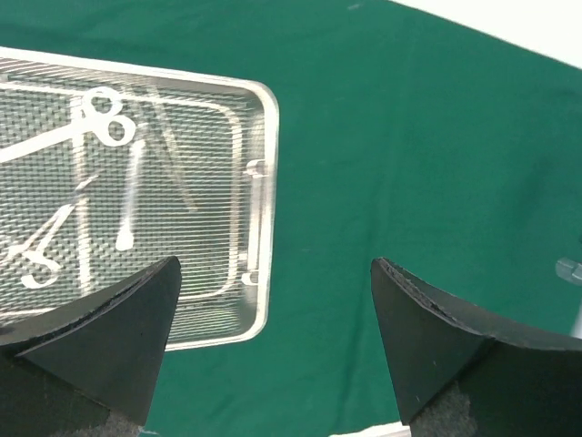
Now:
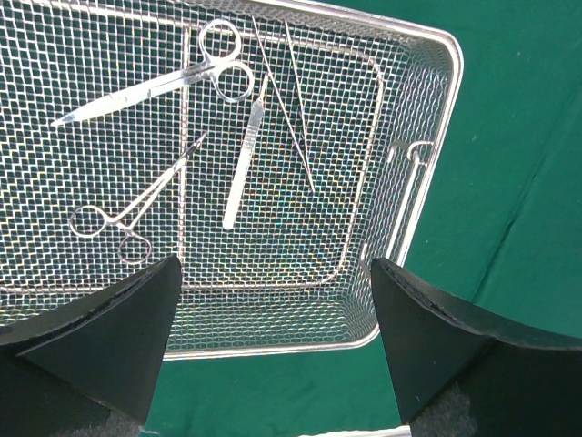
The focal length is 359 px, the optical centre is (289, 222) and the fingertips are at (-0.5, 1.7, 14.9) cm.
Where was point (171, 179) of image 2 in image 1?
[70, 210]
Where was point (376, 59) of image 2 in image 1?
[229, 108]
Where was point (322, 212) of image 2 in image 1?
[204, 230]
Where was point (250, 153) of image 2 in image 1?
[137, 184]
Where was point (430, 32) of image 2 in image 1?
[245, 83]
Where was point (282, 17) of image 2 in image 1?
[149, 83]
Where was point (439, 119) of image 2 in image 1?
[267, 142]
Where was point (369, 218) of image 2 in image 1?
[247, 231]
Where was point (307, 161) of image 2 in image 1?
[187, 188]
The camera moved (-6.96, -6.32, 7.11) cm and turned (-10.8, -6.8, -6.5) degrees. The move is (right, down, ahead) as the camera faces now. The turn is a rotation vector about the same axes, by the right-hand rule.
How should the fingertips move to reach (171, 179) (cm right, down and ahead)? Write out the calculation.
Same point in image 1: (70, 210)
Lens distortion: small
Corrected for the turn = (70, 210) rotated by (10.8, 6.8, 6.5) degrees = (126, 122)
Parallax in y = 122 - 179 = -57 px
Pixels from centre = 122 - 222 = -100 px
Depth = (focal length · move down - pixels from centre · move ahead) / parallax = (359 · (-6.32) - (-100) · 7.11) / (-57) = (-2268.88 - (-711)) / (-57) = -1557.88 / (-57) = 27.3 cm
Right of the camera = (x - centre x) · depth / focal length = (171 - 289) · 27.3 / 359 = -9.0 cm
Down from the camera = (y - centre y) · depth / focal length = (179 - 222) · 27.3 / 359 = -3.3 cm
Offset = (right, down, depth) - fingertips = (-9.0, -3.3, 27.3) - (-0.5, 1.7, 14.9) = (-8.5, -5.0, 12.4) cm
Between the fingers? no
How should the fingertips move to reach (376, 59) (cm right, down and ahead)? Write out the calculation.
Same point in image 1: (229, 108)
Lens distortion: small
Corrected for the turn = (229, 108) rotated by (10.8, 6.8, 6.5) degrees = (287, 25)
Parallax in x = 287 - 376 = -89 px
Pixels from centre = 287 - 289 = -2 px
Depth = (focal length · move right - pixels from centre · move ahead) / parallax = (359 · (-6.96) - (-2) · 7.11) / (-89) = (-2498.64 - (-14.22)) / (-89) = -2484.42 / (-89) = 27.9 cm
Right of the camera = (x - centre x) · depth / focal length = (376 - 289) · 27.9 / 359 = 6.8 cm
Down from the camera = (y - centre y) · depth / focal length = (59 - 222) · 27.9 / 359 = -12.7 cm
Offset = (right, down, depth) - fingertips = (6.8, -12.7, 27.9) - (-0.5, 1.7, 14.9) = (7.3, -14.4, 13.0) cm
Between the fingers? no
